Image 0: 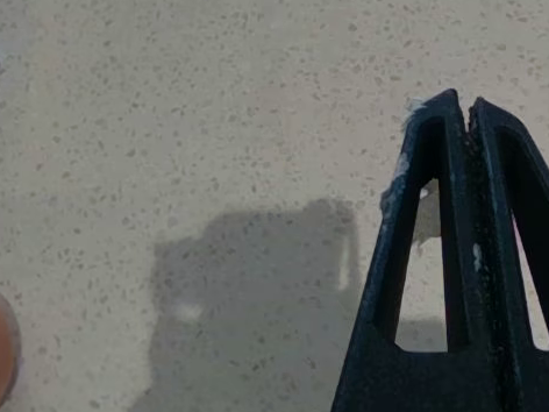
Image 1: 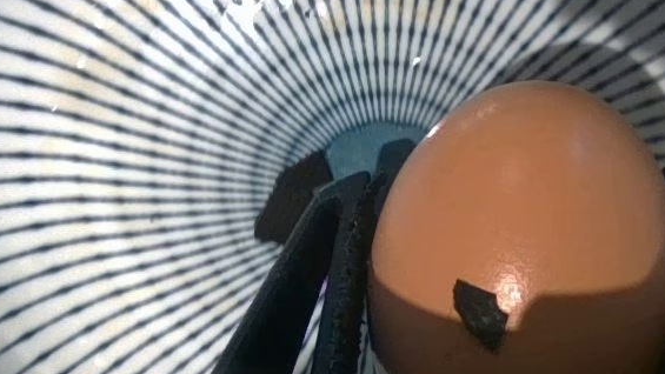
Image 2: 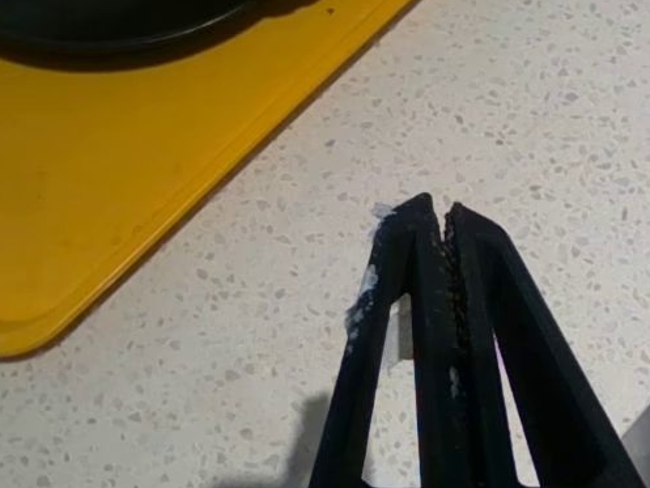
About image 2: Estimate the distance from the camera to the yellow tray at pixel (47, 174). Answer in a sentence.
The distance between the lens and the yellow tray at pixel (47, 174) is 33 cm.
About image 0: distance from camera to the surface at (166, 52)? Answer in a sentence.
The picture puts the surface at (166, 52) at a depth of 38 cm.
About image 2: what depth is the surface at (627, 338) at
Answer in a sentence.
Seen from the camera, the surface at (627, 338) lies at a depth of 29 cm.
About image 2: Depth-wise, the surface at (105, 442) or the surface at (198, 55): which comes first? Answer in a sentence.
Comparing the surface at (105, 442) with the surface at (198, 55), the nearer to the camera is the surface at (105, 442).
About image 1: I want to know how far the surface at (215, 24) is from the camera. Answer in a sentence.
The picture puts the surface at (215, 24) at a depth of 14 cm.
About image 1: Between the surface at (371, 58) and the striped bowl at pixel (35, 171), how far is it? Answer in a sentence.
The actual distance between the striped bowl at pixel (35, 171) and the surface at (371, 58) is close to 7 cm.
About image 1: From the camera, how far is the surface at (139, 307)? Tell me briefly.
The surface at (139, 307) sits 16 cm from the camera.
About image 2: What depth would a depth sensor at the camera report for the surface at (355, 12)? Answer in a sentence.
The distance from the camera to the surface at (355, 12) is 35 cm.
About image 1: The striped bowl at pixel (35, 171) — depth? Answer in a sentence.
The camera sees the striped bowl at pixel (35, 171) at a depth of 15 cm.
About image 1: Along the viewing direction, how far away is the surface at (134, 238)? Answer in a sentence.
From the lens, the surface at (134, 238) is about 16 cm away.
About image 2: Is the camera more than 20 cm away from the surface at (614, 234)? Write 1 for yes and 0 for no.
1
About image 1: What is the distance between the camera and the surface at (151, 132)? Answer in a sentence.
The z-distance from the camera to the surface at (151, 132) is 15 cm.
